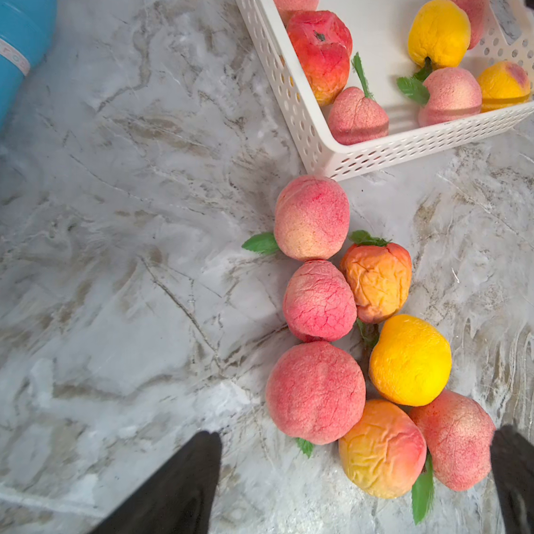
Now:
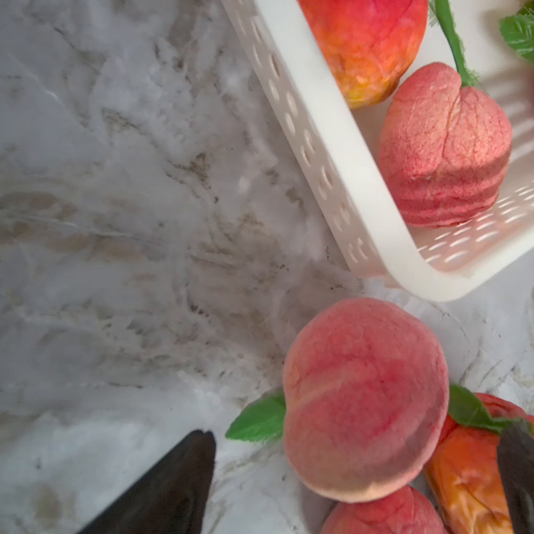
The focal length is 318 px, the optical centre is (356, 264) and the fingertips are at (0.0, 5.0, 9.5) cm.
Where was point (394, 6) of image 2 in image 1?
[333, 60]
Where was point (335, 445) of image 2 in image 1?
[298, 217]
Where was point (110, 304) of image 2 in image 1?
[193, 174]
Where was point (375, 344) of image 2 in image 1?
[319, 184]
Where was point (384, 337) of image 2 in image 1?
[322, 181]
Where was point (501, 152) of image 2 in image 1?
[380, 124]
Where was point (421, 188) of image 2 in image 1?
[344, 136]
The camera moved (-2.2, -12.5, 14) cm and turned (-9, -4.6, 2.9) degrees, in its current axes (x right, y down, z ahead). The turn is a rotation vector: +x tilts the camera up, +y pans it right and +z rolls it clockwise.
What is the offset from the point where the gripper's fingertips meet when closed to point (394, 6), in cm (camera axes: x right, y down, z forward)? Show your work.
Same point in image 1: (333, 60)
Lens distortion: small
Without the rotation = (333, 60) rotated by (9, 4.6, -2.9) degrees = (344, -17)
Shift in x = 344 - 394 = -50 px
Pixels from centre = 344 - 356 = -12 px
Depth = (focal length * move right - pixels from centre * move ahead) / shift = (318 * (-2.2) - (-12) * 14) / (-50) = (-699.6 - (-168)) / (-50) = -531.6 / (-50) = 10.6 cm
Right of the camera: about 1.3 cm
Down from the camera: about -8.1 cm
From the fingertips = (right, down, depth) - fingertips = (1.3, -8.1, 10.6) - (0.0, 5.0, 9.5) = (1.3, -13.1, 1.1) cm
Between the fingers? no
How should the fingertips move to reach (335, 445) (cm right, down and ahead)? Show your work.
Same point in image 1: (298, 217)
Lens distortion: small
Without the rotation = (298, 217) rotated by (9, 4.6, -2.9) degrees = (319, 168)
Shift in y = 168 - 445 = -277 px
Pixels from centre = 168 - 264 = -96 px
Depth = (focal length * move down - pixels from centre * move ahead) / shift = (318 * (-12.5) - (-96) * 14) / (-277) = (-3975 - (-1344)) / (-277) = -2631 / (-277) = 9.5 cm
Right of the camera: about -0.6 cm
Down from the camera: about 5.1 cm
From the fingertips = (right, down, depth) - fingertips = (-0.6, 5.1, 9.5) - (0.0, 5.0, 9.5) = (-0.6, 0.1, 0.0) cm
Between the fingers? yes
